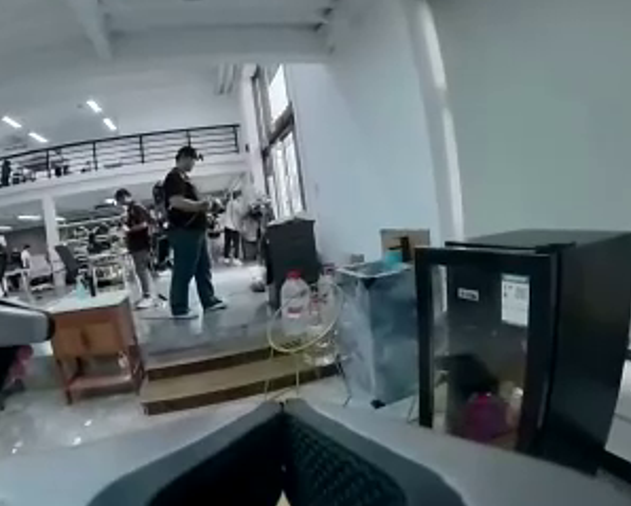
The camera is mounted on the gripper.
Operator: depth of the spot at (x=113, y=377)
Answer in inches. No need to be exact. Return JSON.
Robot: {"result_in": 84}
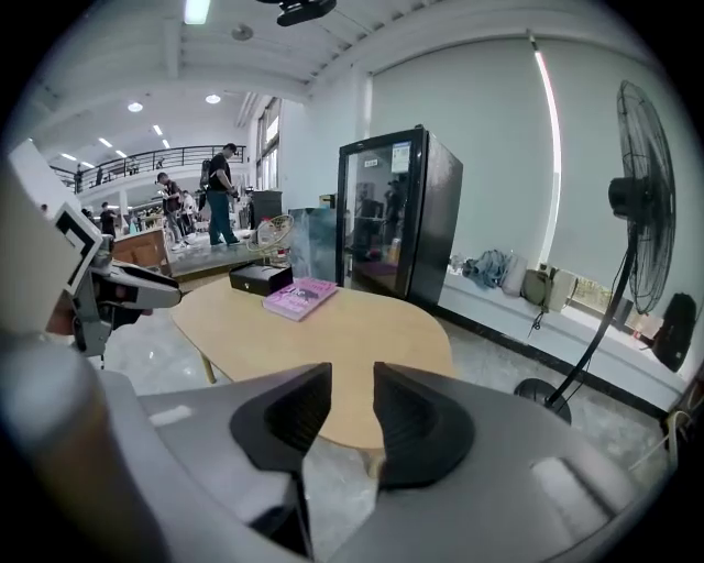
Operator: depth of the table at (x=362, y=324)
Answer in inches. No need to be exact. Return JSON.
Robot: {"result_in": 19}
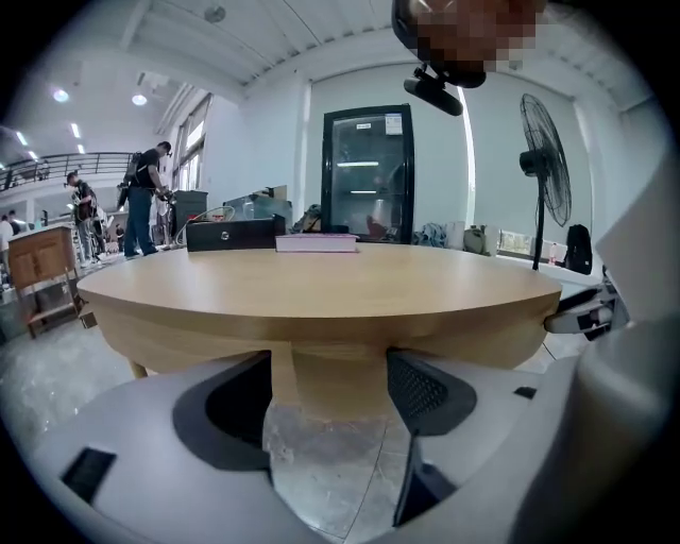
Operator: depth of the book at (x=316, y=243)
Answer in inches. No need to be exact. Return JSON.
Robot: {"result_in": 12}
